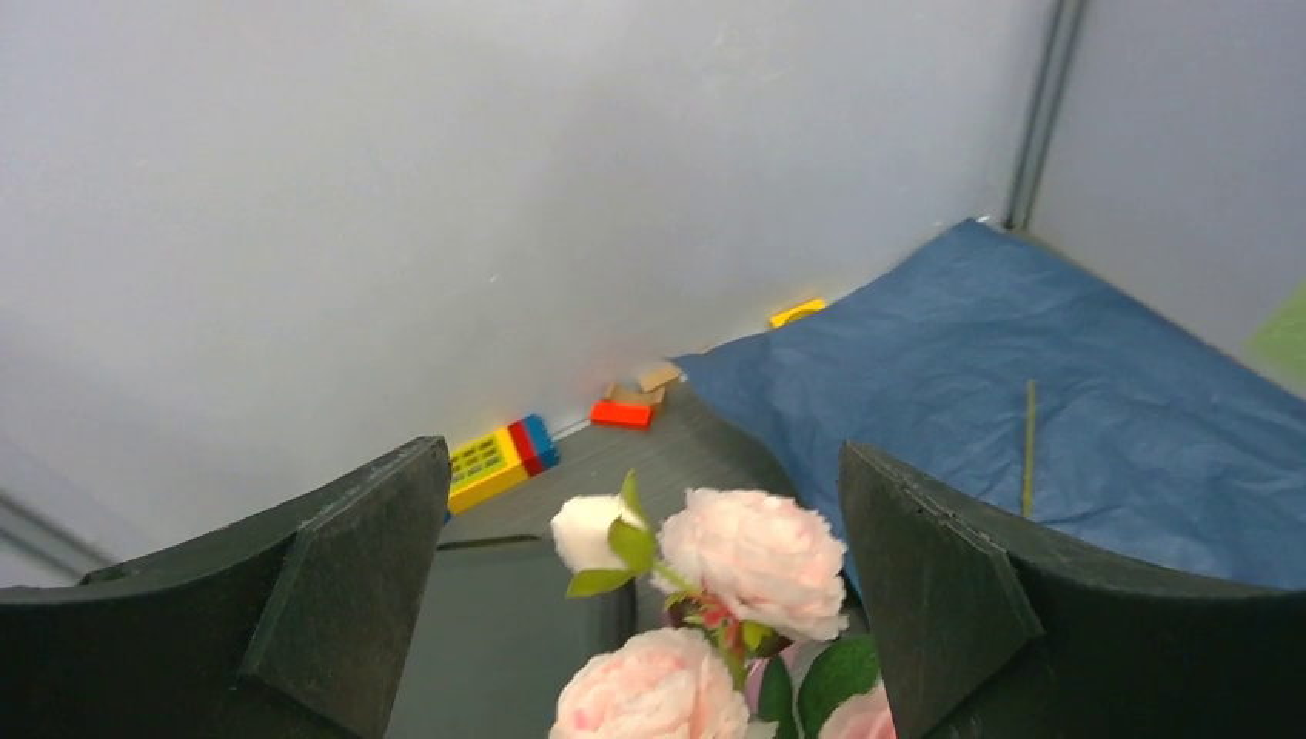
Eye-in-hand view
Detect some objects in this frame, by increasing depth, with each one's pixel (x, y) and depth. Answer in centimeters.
pink artificial flower: [664, 682], 22.1 cm
pink artificial flower: [775, 562], 23.1 cm
dark gray box: [498, 636], 55.5 cm
blue cloth: [1154, 445], 65.4 cm
yellow block: [488, 467], 77.3 cm
red block: [518, 431], 80.2 cm
red block: [604, 413], 82.1 cm
brown cardboard piece: [616, 393], 84.1 cm
brown cardboard piece: [663, 376], 85.3 cm

